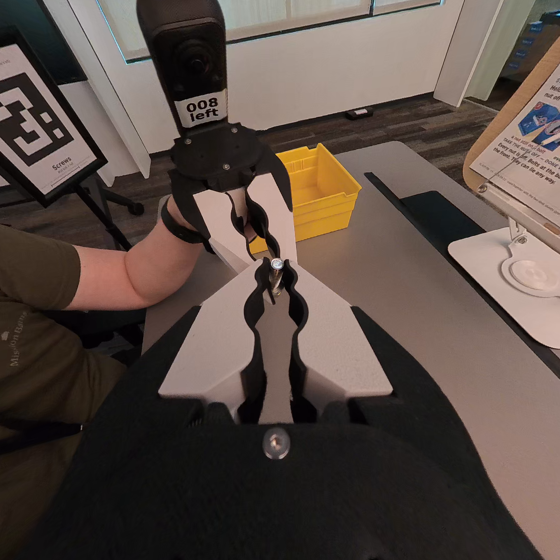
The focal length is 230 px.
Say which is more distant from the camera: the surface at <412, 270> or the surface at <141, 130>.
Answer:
the surface at <141, 130>
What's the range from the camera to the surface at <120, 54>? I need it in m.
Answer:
about 1.935 m
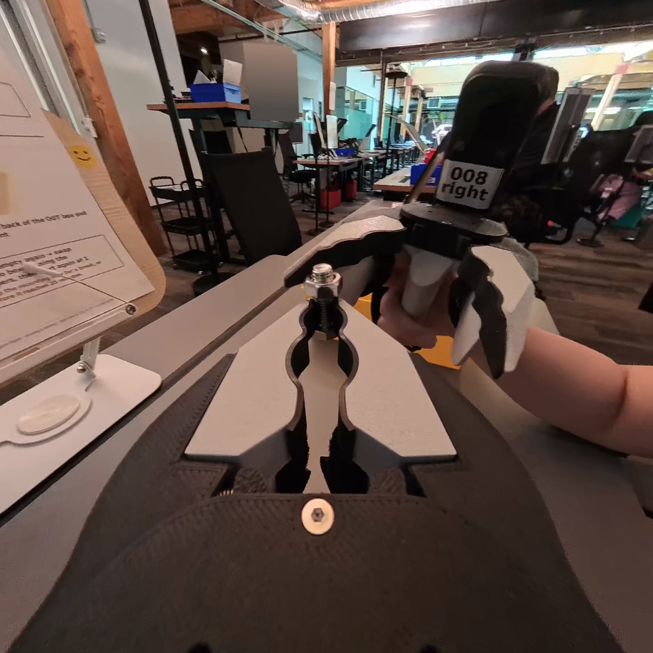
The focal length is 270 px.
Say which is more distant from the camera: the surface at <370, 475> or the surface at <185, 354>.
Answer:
the surface at <185, 354>
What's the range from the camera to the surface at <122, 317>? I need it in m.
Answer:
about 0.318 m
